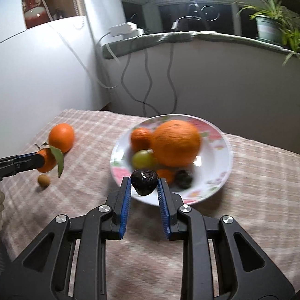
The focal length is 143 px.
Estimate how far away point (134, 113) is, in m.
0.727
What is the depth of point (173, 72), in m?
0.482
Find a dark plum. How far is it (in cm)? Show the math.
Position in the image: (144, 181)
Endpoints: (138, 169), (152, 192)
Apparent span = √((152 - 138)² + (192 - 169)²) = 27 px
True span ≈ 2.4 cm
Distance from the camera = focal length × true span / apparent span = 143 × 2.4 / 27 = 12.7 cm
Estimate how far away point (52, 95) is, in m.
0.458
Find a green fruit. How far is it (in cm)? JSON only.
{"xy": [142, 159], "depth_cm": 19.8}
